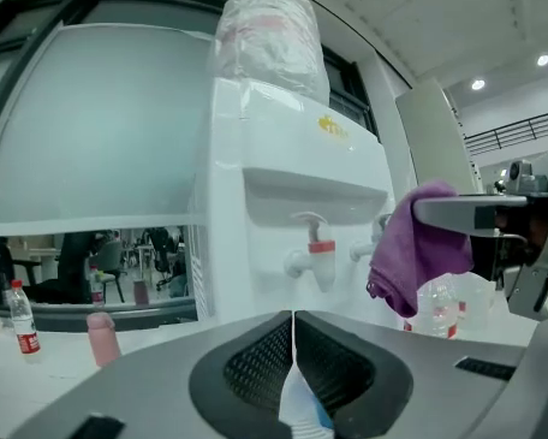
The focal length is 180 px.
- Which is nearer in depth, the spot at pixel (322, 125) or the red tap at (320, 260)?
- the red tap at (320, 260)
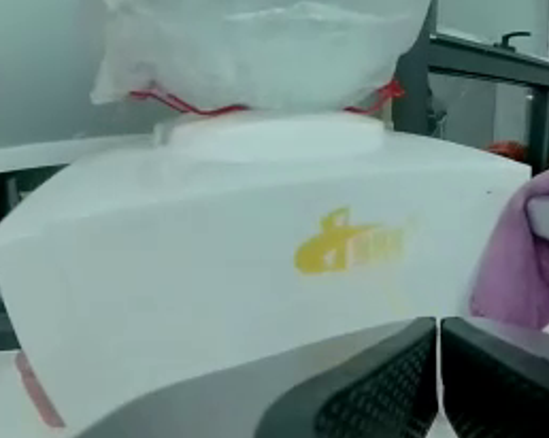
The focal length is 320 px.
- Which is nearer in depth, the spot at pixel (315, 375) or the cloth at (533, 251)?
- the spot at pixel (315, 375)
